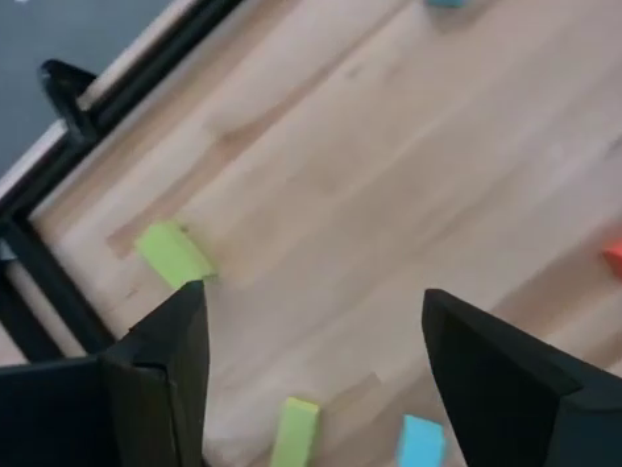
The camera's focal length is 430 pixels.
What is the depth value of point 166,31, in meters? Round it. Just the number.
0.34
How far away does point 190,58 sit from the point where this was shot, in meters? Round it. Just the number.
0.36
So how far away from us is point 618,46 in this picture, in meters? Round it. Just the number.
0.30
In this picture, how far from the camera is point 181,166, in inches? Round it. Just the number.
14
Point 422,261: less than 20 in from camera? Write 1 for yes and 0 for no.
1
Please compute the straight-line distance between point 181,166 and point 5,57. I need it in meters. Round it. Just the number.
1.41
